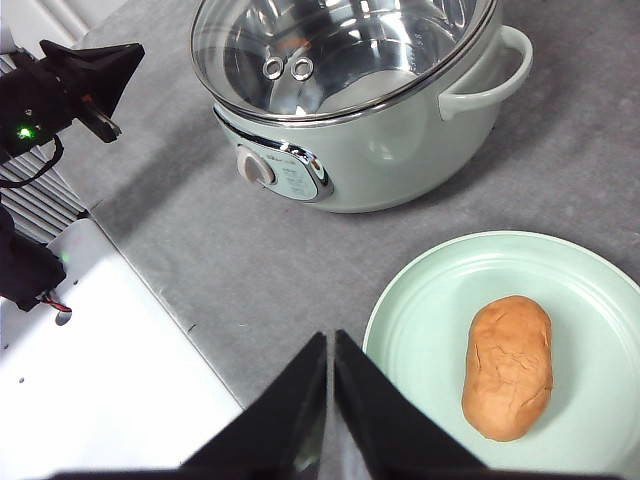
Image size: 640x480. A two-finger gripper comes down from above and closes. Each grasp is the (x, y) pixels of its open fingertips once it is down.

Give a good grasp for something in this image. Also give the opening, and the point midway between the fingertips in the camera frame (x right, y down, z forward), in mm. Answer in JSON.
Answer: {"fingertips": [[450, 358], [569, 382]], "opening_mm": 73, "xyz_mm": [118, 87, 300]}

